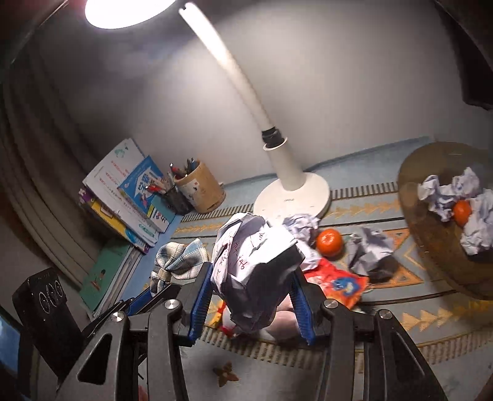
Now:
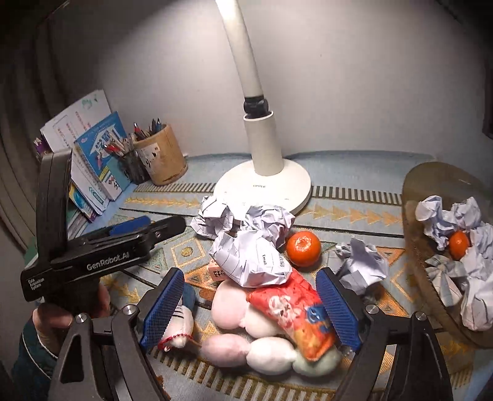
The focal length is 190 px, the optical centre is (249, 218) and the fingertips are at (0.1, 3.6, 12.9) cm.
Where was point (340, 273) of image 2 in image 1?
[357, 255]
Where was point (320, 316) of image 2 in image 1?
[343, 285]
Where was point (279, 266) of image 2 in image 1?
[310, 256]
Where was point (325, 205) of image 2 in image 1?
[344, 205]
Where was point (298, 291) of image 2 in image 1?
[326, 272]
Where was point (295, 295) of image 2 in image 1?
[324, 274]
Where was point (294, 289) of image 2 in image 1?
[323, 271]
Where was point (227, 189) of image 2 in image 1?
[264, 207]
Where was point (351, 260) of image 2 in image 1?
[366, 244]
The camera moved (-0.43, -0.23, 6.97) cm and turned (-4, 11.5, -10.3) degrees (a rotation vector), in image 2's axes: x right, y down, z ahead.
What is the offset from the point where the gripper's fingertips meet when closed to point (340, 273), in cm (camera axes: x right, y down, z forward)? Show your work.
Match in image 1: (357, 255)
Lens distortion: too large to triangulate
Depth by eye ≈ 16.4 cm
Right of the camera ≈ 8.8 cm
Down from the camera ≈ 5.3 cm
Offset = (right, down, depth) − fingertips = (8.8, 5.3, 16.4) − (0.1, 3.6, 12.9) = (8.7, 1.7, 3.5) cm
Would the fingertips close on that exact spot? no
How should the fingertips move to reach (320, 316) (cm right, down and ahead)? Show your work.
Match in image 1: (343, 285)
Lens distortion: large, but it mostly cancels out here
Without the rotation = (343, 285) rotated by (4, -11.5, 10.3) degrees = (287, 278)
Disparity in y = 278 − 316 = -38 px
Pixels from centre = 278 − 218 = 60 px
Depth = (focal length × move down − pixels from centre × move ahead) / disparity = (190 × (-0.23) − 60 × 6.97) / (-38) = (-43.7 − 418.2) / (-38) = -461.9 / (-38) = 12.2 cm
Right of the camera ≈ 5.4 cm
Down from the camera ≈ 7.3 cm
Offset = (right, down, depth) − fingertips = (5.4, 7.3, 12.2) − (0.1, 3.6, 12.9) = (5.3, 3.7, -0.7) cm
Would the fingertips close on that exact spot? no
